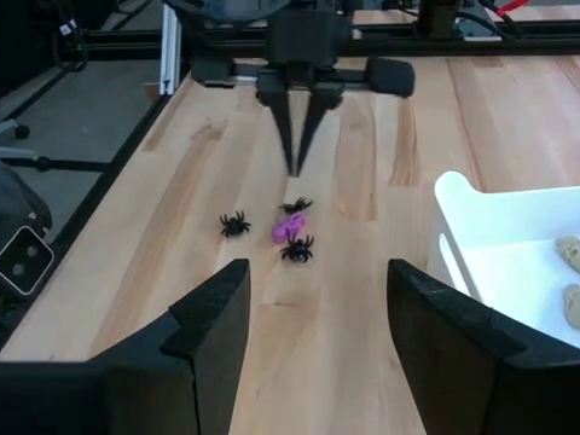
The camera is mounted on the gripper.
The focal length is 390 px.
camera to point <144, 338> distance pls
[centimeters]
6.4 centimeters

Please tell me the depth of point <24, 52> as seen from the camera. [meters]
2.451 meters

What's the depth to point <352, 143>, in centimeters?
43.2 centimeters

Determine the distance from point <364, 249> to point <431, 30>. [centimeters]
38.8 centimeters

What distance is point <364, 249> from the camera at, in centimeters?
32.8 centimeters

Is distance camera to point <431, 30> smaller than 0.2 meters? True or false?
False

